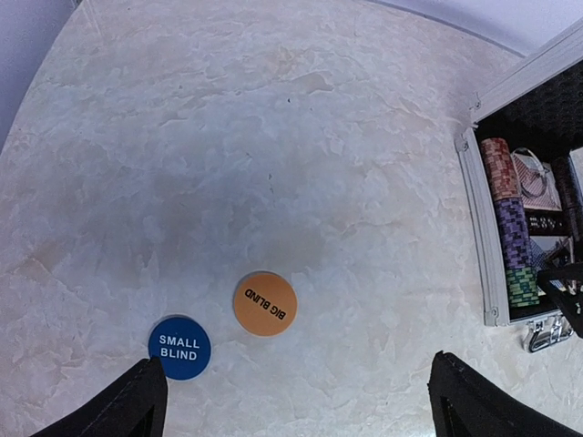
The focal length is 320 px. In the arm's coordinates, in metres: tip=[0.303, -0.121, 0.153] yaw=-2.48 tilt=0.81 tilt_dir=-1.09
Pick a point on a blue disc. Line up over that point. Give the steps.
Blue disc: pixel (178, 340)
Going straight down, the gripper lands at: (260, 349)
Offset right in the image ~ -0.063 m
Offset up in the image ~ 0.004 m
Image right, in the arm's axes = (cos(yaw), sin(yaw)) = (cos(-2.48), sin(-2.48)) = (-0.789, -0.614)
Image up, in the arm's axes = (-sin(yaw), cos(yaw)) = (0.614, -0.789)
Move = offset right * image right + offset up * image up = -0.063 * (-0.789, -0.614) + 0.004 * (0.614, -0.789) = (0.052, 0.036) m
Goal = tip + move = (0.303, -0.121) + (0.052, 0.036) = (0.355, -0.085) m
Distance to move = sqrt(0.052**2 + 0.036**2) = 0.063 m
Already lined up (within 0.02 m)? 0.063 >= 0.02, so no
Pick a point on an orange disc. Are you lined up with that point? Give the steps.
Orange disc: pixel (266, 300)
Going straight down, the gripper lands at: (260, 349)
Offset right in the image ~ 0.005 m
Offset up in the image ~ 0.038 m
Image right, in the arm's axes = (cos(yaw), sin(yaw)) = (cos(-2.48), sin(-2.48)) = (-0.789, -0.614)
Image up, in the arm's axes = (-sin(yaw), cos(yaw)) = (0.614, -0.789)
Move = offset right * image right + offset up * image up = 0.005 * (-0.789, -0.614) + 0.038 * (0.614, -0.789) = (0.019, -0.033) m
Goal = tip + move = (0.303, -0.121) + (0.019, -0.033) = (0.322, -0.154) m
Distance to move = sqrt(0.019**2 + (-0.033)**2) = 0.038 m
Lined up (within 0.02 m)? 0.038 >= 0.02, so no
